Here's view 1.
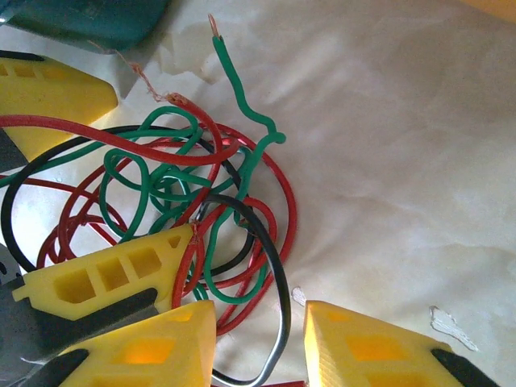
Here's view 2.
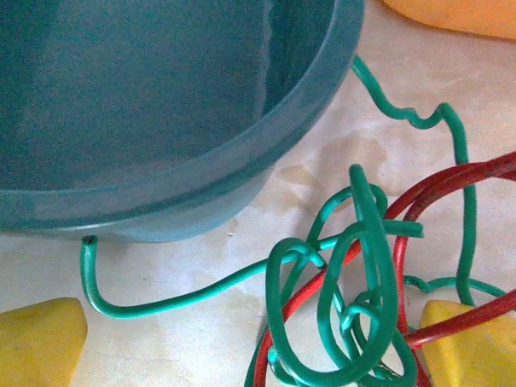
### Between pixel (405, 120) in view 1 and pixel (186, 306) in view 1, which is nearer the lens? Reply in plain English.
Between pixel (405, 120) in view 1 and pixel (186, 306) in view 1, the nearer to the camera turns out to be pixel (186, 306) in view 1.

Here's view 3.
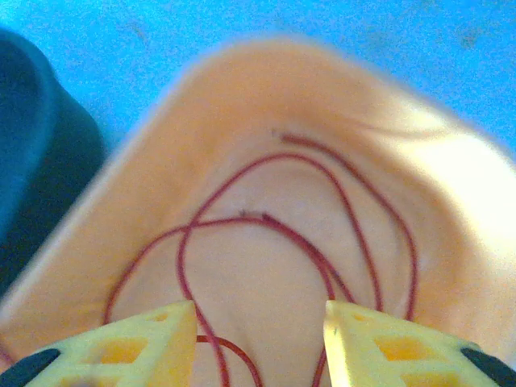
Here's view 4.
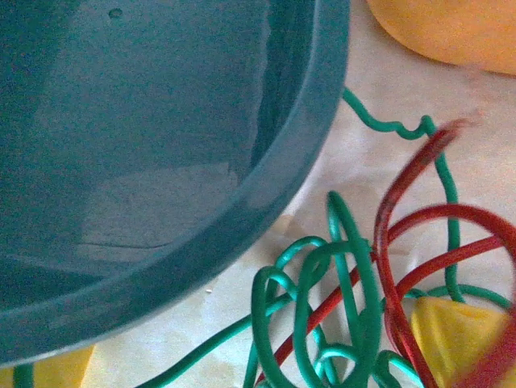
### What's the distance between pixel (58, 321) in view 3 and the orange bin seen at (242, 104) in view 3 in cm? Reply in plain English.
The orange bin seen at (242, 104) in view 3 lies at a distance from pixel (58, 321) in view 3 of about 13.7 cm.

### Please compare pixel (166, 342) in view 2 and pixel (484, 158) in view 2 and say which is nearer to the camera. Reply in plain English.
From the camera's viewpoint, the closer of pixel (166, 342) in view 2 and pixel (484, 158) in view 2 is pixel (166, 342) in view 2.

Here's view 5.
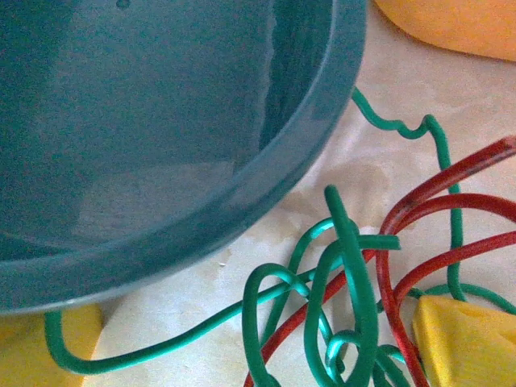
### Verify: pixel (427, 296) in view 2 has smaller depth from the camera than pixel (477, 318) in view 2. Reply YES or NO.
NO.

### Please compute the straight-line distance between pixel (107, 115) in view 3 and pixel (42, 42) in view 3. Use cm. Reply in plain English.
In the real scene, pixel (107, 115) in view 3 and pixel (42, 42) in view 3 are separated by 8.0 cm, point to point.

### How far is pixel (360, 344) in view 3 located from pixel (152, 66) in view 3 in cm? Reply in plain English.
Measured in 3D, the distance from pixel (360, 344) in view 3 to pixel (152, 66) in view 3 is 21.2 cm.

